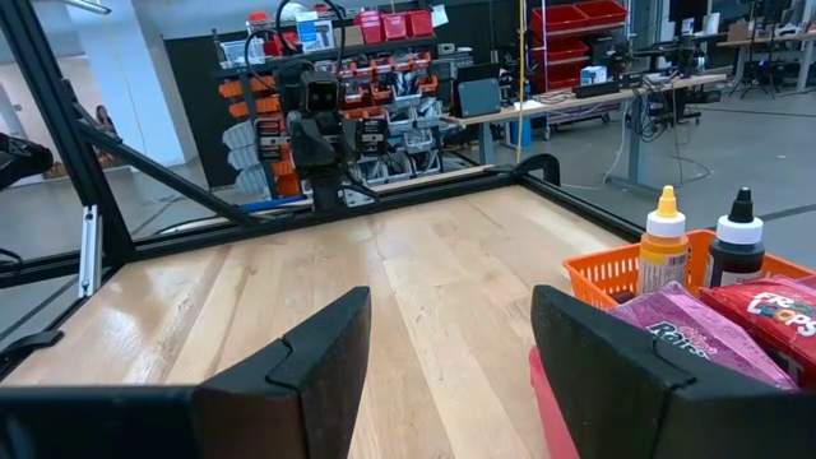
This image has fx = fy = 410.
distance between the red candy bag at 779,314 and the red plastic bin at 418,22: 233.4 centimetres.
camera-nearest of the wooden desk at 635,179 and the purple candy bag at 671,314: The purple candy bag.
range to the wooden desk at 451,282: 48.6 centimetres.
